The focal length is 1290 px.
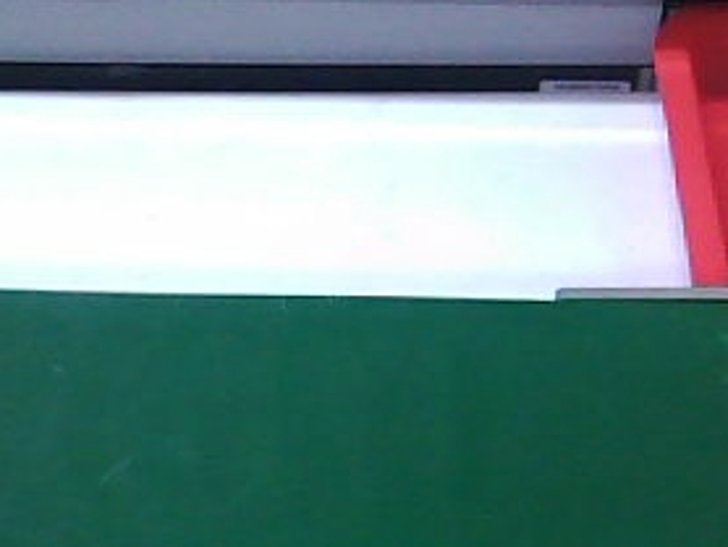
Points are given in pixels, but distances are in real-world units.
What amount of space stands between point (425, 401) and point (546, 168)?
0.621 feet

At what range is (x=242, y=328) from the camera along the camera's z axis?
38.2 cm

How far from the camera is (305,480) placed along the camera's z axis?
13.70 inches

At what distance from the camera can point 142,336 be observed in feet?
1.250

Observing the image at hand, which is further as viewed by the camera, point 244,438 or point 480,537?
point 244,438

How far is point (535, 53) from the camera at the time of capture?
0.552m

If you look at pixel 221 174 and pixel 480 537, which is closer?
pixel 480 537

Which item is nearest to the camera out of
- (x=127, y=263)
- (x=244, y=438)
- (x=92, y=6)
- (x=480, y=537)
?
(x=480, y=537)

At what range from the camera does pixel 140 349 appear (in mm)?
378

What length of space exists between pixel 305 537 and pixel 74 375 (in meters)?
0.087

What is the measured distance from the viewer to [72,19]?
21.42 inches

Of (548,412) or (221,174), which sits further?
(221,174)

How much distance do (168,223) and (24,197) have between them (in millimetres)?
61

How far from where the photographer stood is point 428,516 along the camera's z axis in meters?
0.340

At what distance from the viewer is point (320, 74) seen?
1.865 ft

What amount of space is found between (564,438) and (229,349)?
101mm

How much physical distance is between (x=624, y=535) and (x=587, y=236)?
0.616ft

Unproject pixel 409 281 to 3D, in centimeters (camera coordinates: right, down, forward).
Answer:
(1.7, 0.3, 48.9)

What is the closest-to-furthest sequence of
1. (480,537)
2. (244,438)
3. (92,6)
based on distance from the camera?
(480,537), (244,438), (92,6)

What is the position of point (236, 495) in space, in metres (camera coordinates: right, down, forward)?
(-0.034, 0.060, 0.345)

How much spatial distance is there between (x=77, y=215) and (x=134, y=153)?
40 millimetres

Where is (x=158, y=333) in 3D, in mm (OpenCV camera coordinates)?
(-61, 18, 381)

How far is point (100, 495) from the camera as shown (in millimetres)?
346
